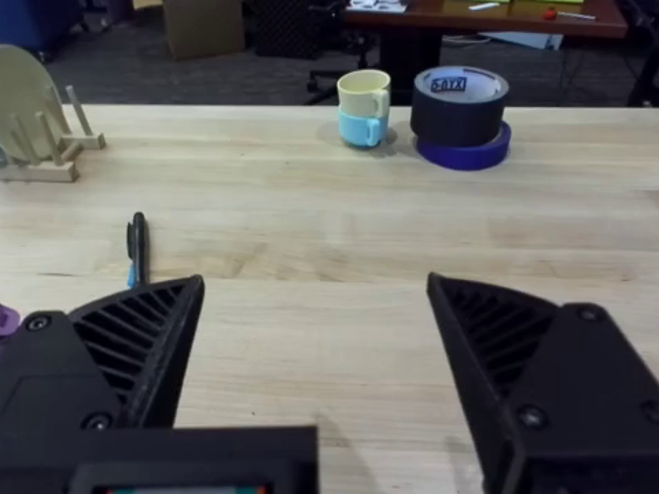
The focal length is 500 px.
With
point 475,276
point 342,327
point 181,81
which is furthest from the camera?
point 181,81

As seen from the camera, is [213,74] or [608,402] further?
[213,74]

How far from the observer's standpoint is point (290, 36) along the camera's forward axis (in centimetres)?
301.7

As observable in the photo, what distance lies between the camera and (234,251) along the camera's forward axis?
1.409 ft

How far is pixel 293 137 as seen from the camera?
0.577 metres

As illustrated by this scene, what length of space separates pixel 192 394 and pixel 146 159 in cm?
31.2

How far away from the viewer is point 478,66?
9.579ft

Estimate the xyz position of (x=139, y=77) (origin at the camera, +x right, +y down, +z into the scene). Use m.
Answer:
(-1.127, -1.006, 2.913)

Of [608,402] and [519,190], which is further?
[519,190]

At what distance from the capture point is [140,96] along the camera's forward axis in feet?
8.857

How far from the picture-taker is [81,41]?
3381mm

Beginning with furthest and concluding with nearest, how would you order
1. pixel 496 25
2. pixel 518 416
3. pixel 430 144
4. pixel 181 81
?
pixel 181 81, pixel 496 25, pixel 430 144, pixel 518 416

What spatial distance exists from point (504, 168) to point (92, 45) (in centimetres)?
356.9

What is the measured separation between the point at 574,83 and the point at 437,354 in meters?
2.846

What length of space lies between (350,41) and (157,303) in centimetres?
324.0

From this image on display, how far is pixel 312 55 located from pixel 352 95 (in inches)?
108.46

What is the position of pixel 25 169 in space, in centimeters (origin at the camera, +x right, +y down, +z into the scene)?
(-31.3, -8.0, 50.3)

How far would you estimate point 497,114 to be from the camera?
0.503 m

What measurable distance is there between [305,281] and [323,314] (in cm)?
3.8

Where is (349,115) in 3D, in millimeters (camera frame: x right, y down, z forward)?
(21, -139, 530)

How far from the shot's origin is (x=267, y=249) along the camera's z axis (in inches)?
16.97

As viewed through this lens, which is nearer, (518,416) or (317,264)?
(518,416)

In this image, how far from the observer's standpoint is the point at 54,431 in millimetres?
102
